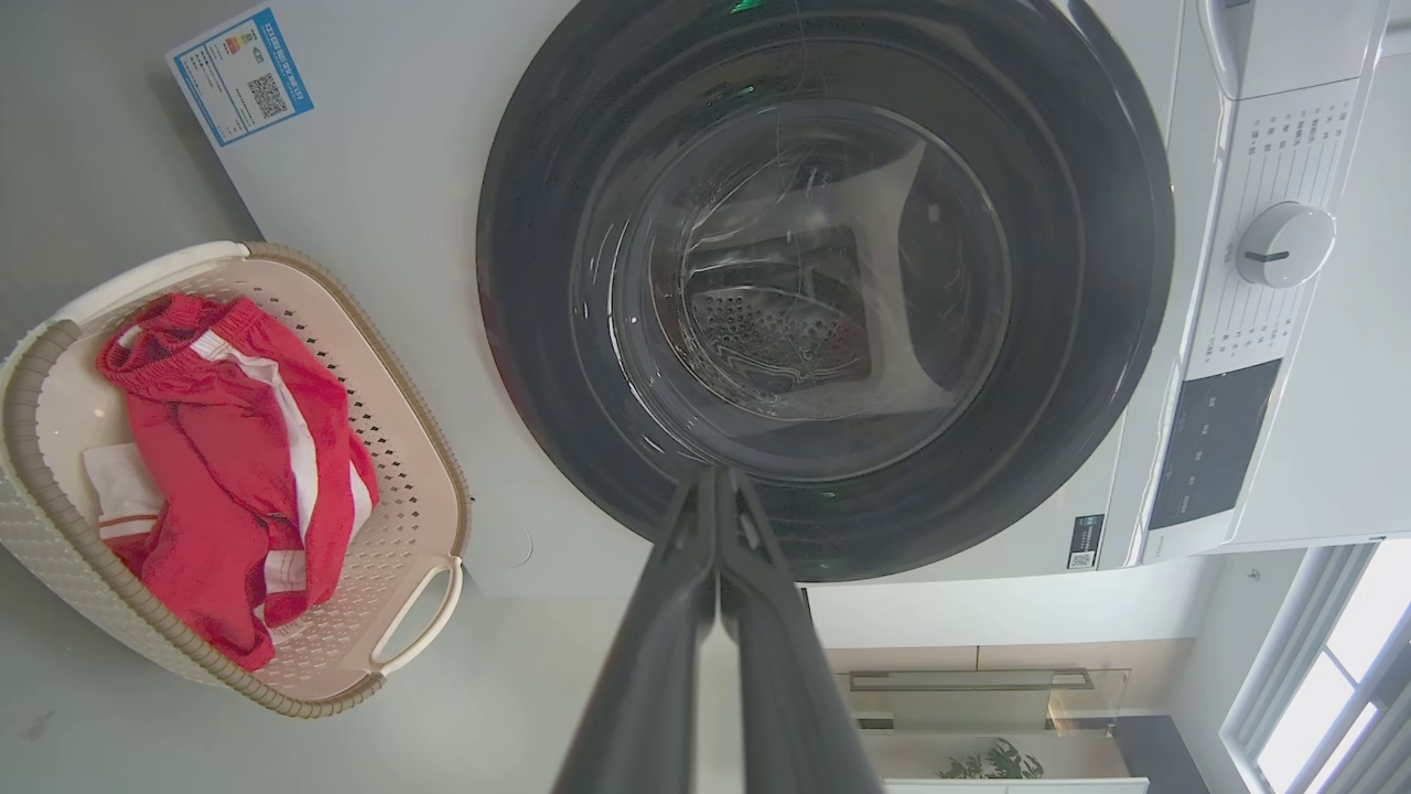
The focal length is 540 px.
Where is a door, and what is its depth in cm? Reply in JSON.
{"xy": [529, 330], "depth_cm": 37.2}
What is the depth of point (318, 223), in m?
0.373
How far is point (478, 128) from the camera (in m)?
0.338
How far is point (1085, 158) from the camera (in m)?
0.278
